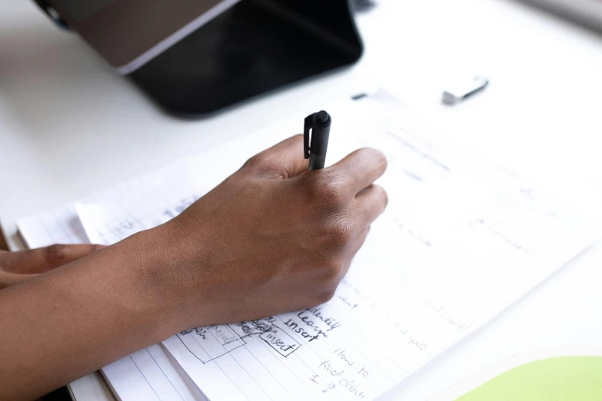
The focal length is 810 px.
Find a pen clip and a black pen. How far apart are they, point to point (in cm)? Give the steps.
Pen clip: pixel (306, 134), depth ≈ 43.0 cm
Black pen: pixel (317, 139), depth ≈ 42.7 cm
Offset in the image plane ≈ 0.6 cm
Depth offset = 43.0 - 42.7 = 0.3 cm
Total distance = √(offset in the image plane² + depth offset²) = √(0.6² + 0.3²) = 0.7 cm
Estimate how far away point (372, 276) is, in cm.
47.8
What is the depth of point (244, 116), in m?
0.62
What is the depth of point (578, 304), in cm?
46.7
